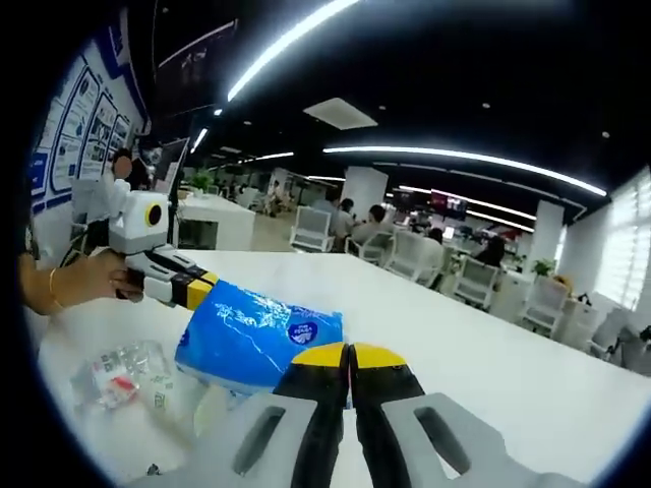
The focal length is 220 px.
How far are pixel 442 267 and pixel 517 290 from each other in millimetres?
1088

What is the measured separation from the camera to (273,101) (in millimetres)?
3137

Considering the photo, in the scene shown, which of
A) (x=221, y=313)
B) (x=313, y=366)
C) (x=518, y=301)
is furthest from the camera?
(x=518, y=301)

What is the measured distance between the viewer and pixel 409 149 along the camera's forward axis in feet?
12.856

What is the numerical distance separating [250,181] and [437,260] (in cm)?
457.8

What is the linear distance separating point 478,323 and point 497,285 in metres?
2.124

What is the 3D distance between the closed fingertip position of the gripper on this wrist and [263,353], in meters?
0.075

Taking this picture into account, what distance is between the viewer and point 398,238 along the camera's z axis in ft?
8.957

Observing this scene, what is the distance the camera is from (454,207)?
2.867 meters

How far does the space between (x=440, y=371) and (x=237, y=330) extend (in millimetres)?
374

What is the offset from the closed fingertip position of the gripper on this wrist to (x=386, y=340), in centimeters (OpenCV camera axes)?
(7.7, 14.4, 29.9)

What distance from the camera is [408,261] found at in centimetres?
258.0

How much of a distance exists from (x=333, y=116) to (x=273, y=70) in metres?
1.344

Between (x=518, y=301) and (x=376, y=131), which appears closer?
(x=518, y=301)

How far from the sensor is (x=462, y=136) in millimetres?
2940

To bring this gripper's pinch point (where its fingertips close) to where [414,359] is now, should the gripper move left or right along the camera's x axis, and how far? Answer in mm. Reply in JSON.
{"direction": "right", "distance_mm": 126}

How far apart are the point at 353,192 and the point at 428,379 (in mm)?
4620

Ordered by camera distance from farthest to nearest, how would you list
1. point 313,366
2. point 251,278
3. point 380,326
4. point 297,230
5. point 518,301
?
1. point 297,230
2. point 518,301
3. point 251,278
4. point 380,326
5. point 313,366

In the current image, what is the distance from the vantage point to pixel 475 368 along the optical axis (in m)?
0.345

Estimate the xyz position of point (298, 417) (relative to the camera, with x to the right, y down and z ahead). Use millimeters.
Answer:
(-14, 50, 47)

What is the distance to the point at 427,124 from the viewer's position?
298.2 cm

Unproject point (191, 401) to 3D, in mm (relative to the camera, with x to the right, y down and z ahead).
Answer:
(-183, 184, 156)

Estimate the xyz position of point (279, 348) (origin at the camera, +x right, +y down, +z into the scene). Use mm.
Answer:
(-49, 75, 143)

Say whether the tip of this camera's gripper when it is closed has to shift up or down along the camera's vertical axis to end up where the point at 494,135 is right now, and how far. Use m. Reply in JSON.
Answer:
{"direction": "up", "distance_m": 1.833}

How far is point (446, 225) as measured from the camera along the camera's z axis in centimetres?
305.5

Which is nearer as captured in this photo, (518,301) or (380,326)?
(380,326)
